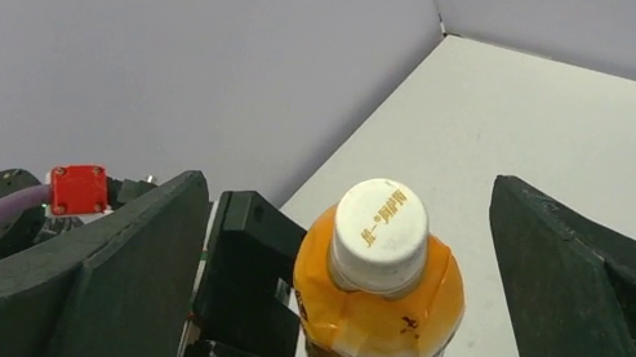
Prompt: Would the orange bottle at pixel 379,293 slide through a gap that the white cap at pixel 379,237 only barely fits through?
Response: no

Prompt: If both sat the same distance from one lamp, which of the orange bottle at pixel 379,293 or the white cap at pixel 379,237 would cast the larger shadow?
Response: the orange bottle

